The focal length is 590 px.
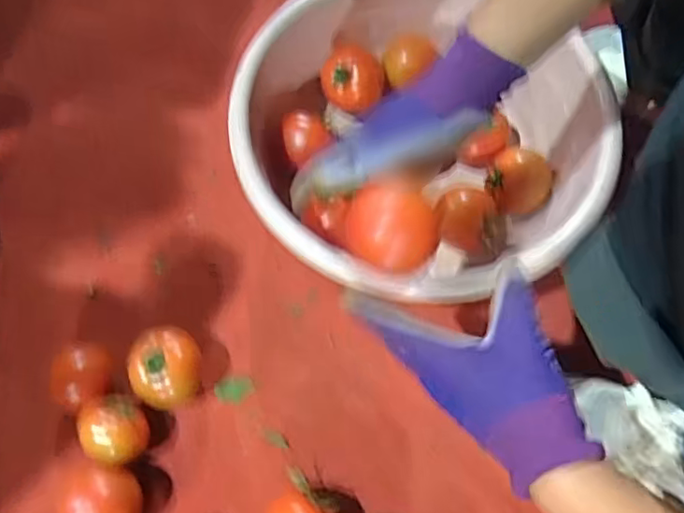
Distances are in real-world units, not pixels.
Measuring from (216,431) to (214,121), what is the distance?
349 mm

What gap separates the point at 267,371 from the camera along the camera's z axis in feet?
1.989

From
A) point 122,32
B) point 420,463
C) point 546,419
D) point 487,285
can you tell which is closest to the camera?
point 546,419

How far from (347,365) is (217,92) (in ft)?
1.172

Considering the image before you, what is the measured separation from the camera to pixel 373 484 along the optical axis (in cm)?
57.8

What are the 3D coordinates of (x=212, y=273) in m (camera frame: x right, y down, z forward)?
(-0.145, 0.019, 0.647)

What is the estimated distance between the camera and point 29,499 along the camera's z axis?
21.92 inches

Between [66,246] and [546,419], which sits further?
[66,246]

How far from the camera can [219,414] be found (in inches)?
23.40

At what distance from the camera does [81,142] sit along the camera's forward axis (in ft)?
2.266

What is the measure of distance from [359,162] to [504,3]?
13.4 cm

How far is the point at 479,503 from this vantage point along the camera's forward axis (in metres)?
0.590

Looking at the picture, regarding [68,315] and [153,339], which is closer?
[153,339]

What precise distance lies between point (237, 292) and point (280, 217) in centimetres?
14.7

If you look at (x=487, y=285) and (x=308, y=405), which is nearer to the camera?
(x=487, y=285)

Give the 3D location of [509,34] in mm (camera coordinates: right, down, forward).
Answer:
(107, -143, 384)

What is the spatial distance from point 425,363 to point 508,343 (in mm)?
51

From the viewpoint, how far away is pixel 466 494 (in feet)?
1.931

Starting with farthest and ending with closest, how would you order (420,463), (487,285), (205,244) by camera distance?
(205,244) → (420,463) → (487,285)

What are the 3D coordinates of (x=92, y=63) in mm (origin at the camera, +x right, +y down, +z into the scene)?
(-330, -255, 750)

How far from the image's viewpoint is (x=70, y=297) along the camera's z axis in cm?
63.3

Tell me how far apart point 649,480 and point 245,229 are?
1.467 ft

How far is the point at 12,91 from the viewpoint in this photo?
29.52 inches
